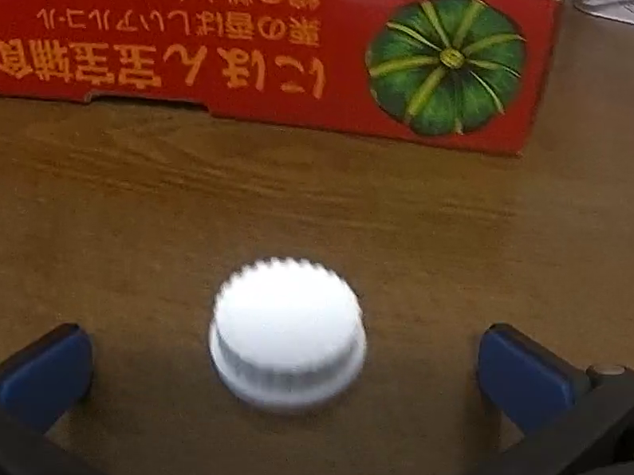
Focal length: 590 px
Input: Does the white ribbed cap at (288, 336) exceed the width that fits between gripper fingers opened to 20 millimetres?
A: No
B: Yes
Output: B: Yes
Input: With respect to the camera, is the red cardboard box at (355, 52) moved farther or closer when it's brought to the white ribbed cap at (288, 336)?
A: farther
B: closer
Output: B: closer
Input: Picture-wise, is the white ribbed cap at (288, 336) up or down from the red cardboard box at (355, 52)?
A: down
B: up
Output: A: down
